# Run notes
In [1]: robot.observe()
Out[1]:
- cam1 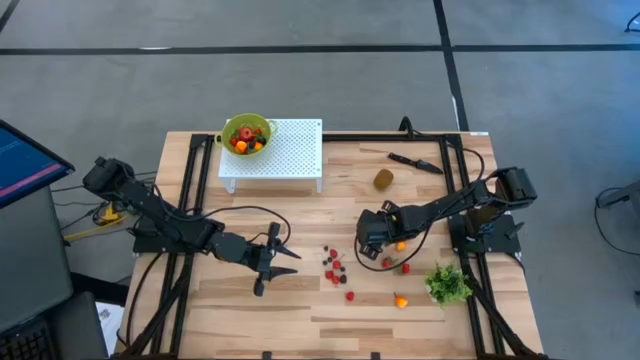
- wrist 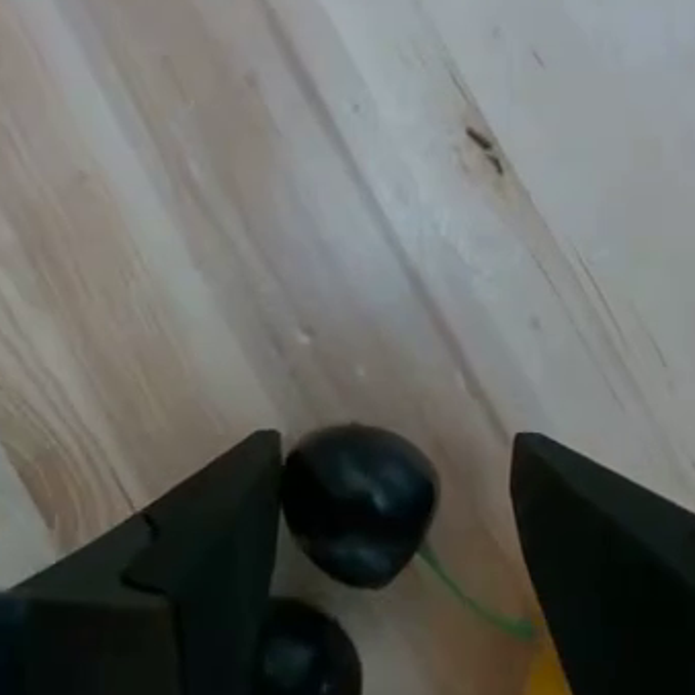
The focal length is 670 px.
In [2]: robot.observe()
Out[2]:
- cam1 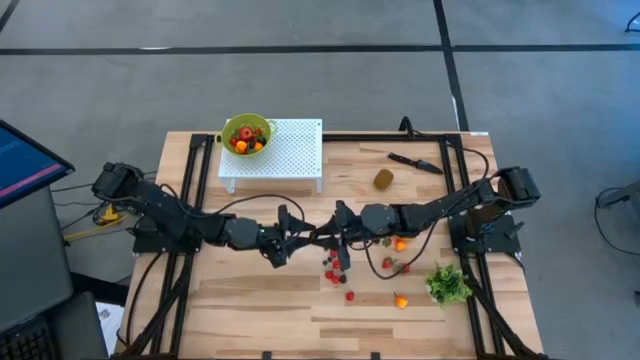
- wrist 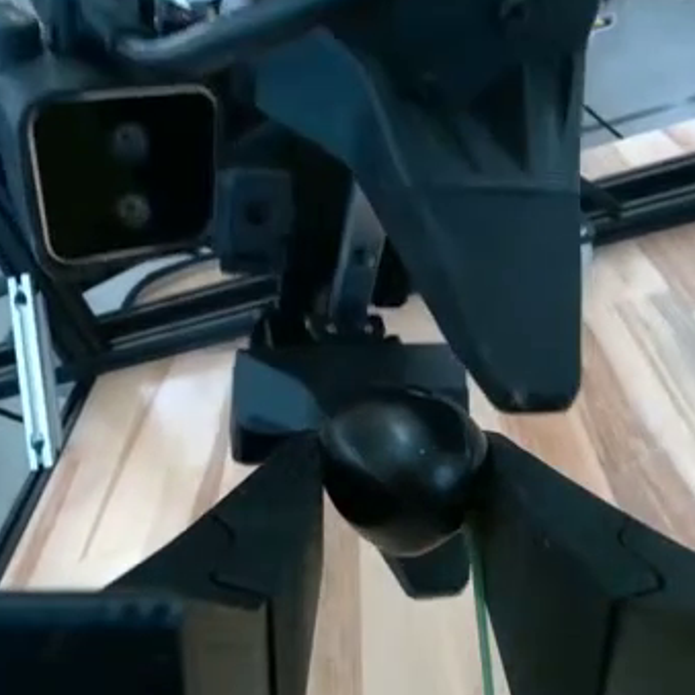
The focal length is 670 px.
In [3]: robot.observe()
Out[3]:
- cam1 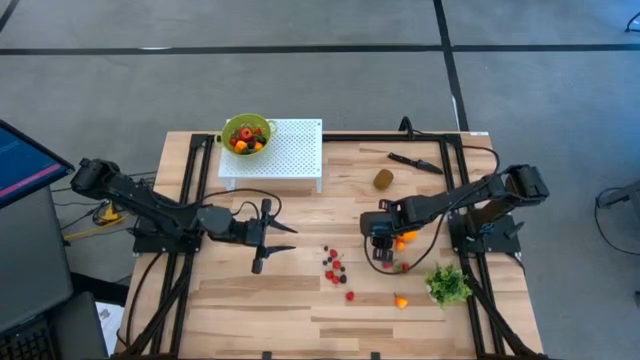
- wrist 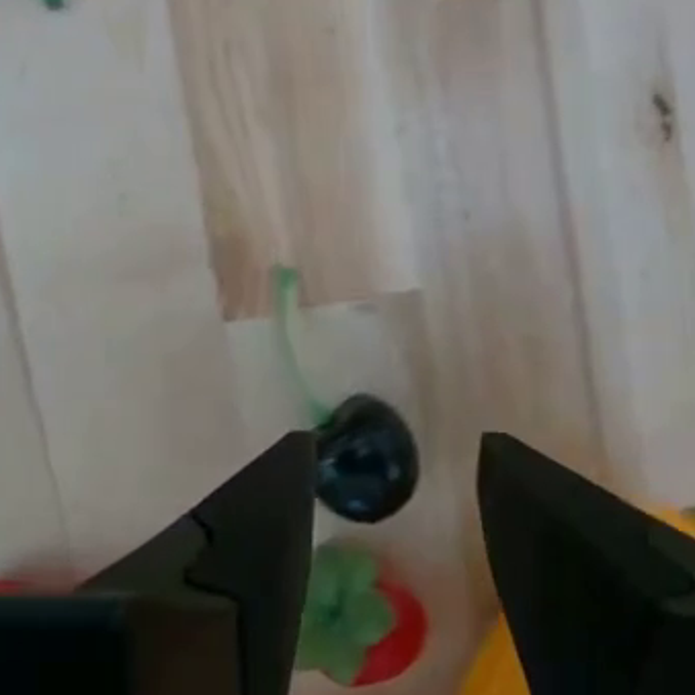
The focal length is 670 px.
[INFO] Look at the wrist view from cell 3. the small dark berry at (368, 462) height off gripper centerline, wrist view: Down 1.2 centimeters
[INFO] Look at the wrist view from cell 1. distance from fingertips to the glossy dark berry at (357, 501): 1.5 centimeters
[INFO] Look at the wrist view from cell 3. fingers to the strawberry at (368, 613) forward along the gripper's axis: 1.2 centimeters
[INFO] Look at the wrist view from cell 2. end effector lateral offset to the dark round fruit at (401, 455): Left 0.2 centimeters
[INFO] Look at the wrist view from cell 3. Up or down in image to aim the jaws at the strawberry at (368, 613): Down
